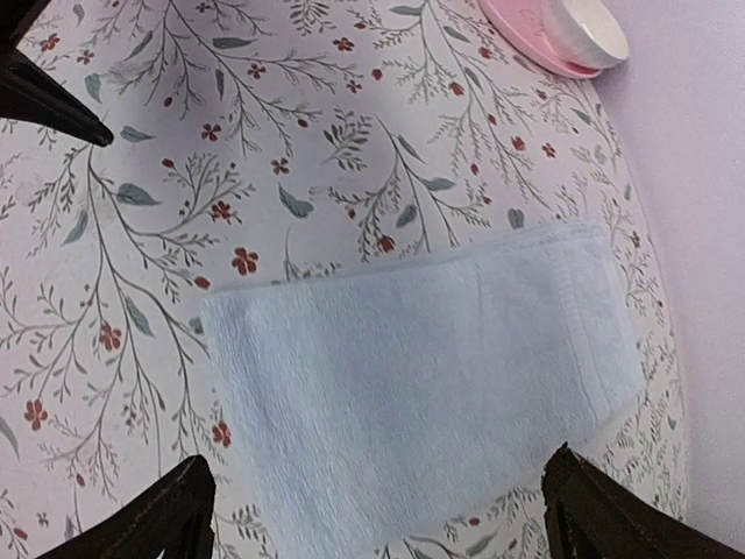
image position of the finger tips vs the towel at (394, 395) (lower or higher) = Lower
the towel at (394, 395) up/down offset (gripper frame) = 8.6 centimeters down
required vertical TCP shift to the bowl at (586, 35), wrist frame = 17.7 centimeters up
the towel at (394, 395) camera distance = 24.7 centimeters
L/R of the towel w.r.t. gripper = Right
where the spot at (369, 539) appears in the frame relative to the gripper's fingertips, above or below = Below
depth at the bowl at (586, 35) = 31.3 centimeters
